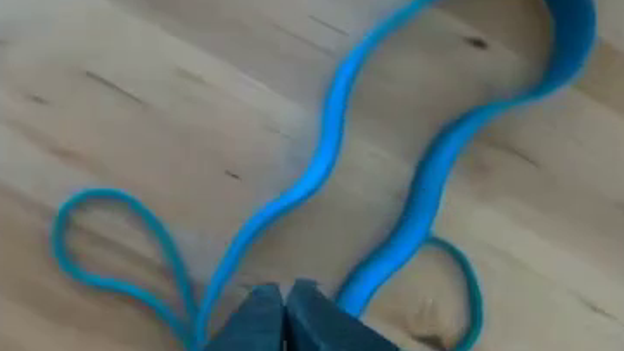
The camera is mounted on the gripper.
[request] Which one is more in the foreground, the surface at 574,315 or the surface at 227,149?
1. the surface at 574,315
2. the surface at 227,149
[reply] 2. the surface at 227,149
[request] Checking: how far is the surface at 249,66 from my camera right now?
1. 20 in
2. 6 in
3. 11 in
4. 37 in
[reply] 2. 6 in
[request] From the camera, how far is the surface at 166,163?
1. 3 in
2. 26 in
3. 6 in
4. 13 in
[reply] 3. 6 in
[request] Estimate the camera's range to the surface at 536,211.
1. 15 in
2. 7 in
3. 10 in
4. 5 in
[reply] 2. 7 in
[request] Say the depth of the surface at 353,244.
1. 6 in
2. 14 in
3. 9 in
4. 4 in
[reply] 1. 6 in
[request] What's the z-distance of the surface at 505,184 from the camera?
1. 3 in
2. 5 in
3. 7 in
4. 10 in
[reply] 3. 7 in
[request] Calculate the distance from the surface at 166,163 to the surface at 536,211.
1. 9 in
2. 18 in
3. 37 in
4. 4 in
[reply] 4. 4 in
